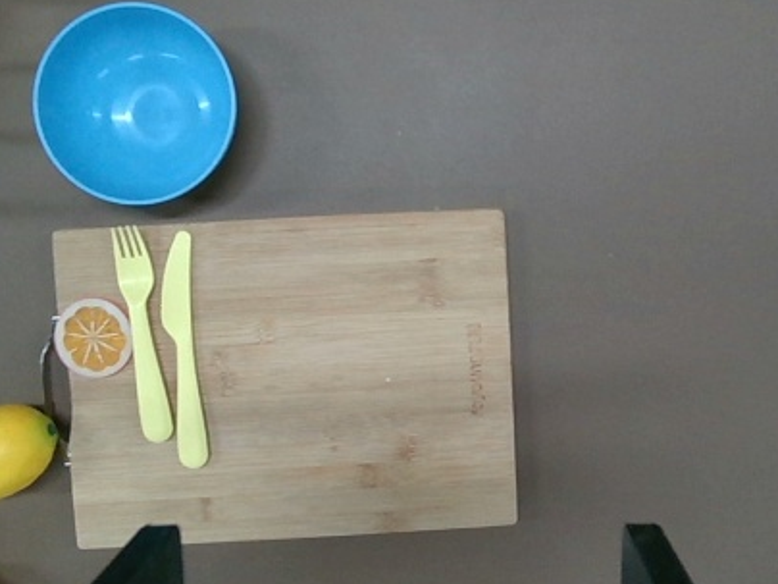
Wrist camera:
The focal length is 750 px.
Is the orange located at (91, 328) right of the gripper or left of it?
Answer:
Left
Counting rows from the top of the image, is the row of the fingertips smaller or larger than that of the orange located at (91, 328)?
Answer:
Larger
